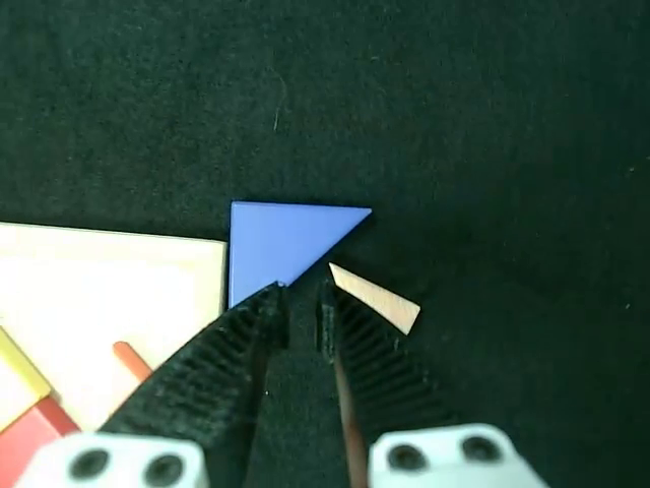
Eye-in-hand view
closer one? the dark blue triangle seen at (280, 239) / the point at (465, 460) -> The point at (465, 460) is closest.
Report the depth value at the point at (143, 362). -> Its depth is about 16.9 cm.
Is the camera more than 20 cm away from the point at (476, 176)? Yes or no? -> no
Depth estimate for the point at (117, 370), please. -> The point at (117, 370) sits about 17.0 cm away.
